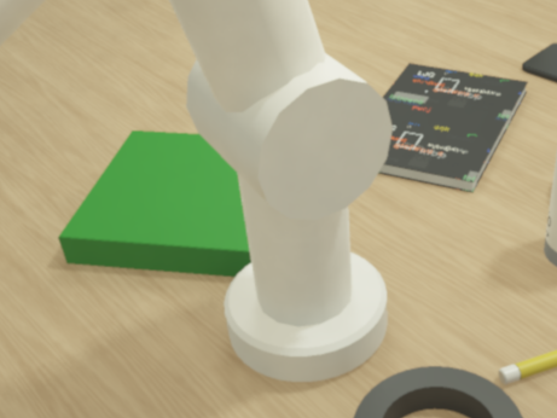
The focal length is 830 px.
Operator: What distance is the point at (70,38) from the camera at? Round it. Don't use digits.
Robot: one hundred twelve centimetres
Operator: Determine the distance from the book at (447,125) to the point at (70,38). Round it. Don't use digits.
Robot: fifty-four centimetres
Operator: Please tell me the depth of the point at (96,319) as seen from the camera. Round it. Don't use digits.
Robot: sixty-eight centimetres
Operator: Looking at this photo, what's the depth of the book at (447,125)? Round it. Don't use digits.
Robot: eighty-four centimetres
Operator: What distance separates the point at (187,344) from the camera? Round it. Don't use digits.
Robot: sixty-four centimetres
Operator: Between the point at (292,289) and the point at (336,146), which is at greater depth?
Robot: the point at (292,289)
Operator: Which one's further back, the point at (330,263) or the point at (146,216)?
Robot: the point at (146,216)
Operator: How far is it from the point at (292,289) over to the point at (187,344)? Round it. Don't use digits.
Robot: twelve centimetres
